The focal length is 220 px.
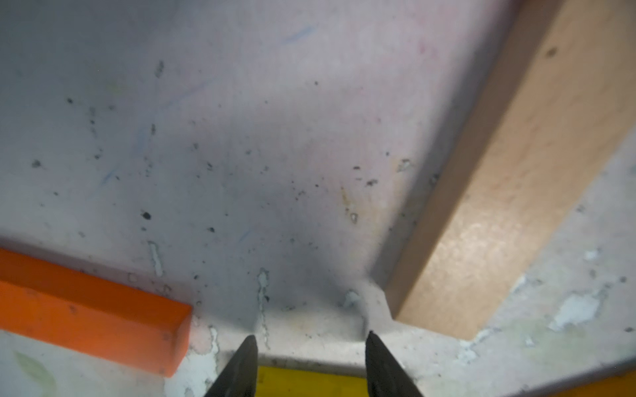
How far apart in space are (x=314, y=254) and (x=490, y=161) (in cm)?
5.8

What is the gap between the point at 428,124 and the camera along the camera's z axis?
64 millimetres

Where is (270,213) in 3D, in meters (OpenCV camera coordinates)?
(-0.014, 0.001, 0.078)

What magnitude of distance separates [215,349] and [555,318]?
144 mm

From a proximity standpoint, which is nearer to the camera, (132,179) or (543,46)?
(543,46)

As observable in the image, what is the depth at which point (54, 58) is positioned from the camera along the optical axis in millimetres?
65

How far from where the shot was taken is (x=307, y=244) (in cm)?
8.2

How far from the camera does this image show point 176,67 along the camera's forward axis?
64 millimetres

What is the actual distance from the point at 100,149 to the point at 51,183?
0.085 feet

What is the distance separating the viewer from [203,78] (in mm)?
64

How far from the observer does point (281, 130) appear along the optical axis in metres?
0.068

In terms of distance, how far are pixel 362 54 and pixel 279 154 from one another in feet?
0.113

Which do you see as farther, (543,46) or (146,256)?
(146,256)

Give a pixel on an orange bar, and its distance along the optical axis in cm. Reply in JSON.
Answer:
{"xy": [85, 309], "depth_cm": 8.6}

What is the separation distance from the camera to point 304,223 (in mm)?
79

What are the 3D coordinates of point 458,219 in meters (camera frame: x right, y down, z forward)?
(0.040, 0.002, 0.060)

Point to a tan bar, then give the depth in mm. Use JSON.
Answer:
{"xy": [516, 171], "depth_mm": 55}

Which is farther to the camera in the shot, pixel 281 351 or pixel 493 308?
pixel 281 351

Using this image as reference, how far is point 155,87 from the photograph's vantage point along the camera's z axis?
0.217 ft
